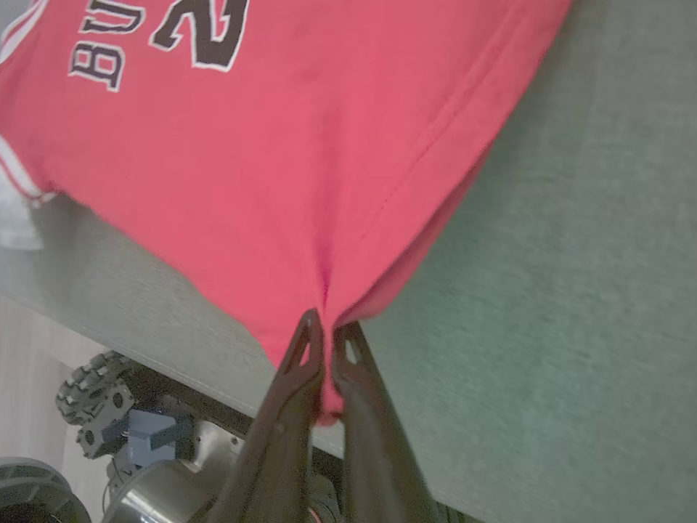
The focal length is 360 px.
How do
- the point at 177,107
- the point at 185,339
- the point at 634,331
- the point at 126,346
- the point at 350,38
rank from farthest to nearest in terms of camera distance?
1. the point at 126,346
2. the point at 185,339
3. the point at 177,107
4. the point at 350,38
5. the point at 634,331

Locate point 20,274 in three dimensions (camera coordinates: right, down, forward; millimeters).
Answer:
(-334, 12, 334)

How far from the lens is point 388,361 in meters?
0.185

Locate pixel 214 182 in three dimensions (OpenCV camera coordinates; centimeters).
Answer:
(-6.8, -4.0, 18.0)

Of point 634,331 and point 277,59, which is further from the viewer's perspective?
point 277,59

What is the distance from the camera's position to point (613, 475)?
0.149 metres

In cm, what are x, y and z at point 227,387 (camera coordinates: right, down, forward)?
(-8.3, 8.7, 23.5)

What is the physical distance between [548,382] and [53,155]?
0.317 metres

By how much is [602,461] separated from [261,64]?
0.243 m

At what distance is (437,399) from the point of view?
0.578 feet

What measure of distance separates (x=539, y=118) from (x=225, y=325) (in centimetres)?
20.2

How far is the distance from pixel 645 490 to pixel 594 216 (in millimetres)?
117

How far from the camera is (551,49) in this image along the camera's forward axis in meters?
0.159

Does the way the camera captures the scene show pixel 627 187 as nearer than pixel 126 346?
Yes

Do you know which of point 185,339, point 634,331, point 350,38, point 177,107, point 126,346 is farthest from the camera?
point 126,346

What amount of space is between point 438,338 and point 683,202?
4.28 inches

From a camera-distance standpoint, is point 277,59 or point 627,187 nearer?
point 627,187

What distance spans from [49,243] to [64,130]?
0.136 m

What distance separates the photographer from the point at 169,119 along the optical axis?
7.77 inches

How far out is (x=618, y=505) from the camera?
0.149 meters

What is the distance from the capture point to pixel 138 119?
0.204 metres

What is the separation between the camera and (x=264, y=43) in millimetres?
187

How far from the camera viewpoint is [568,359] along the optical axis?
155 mm
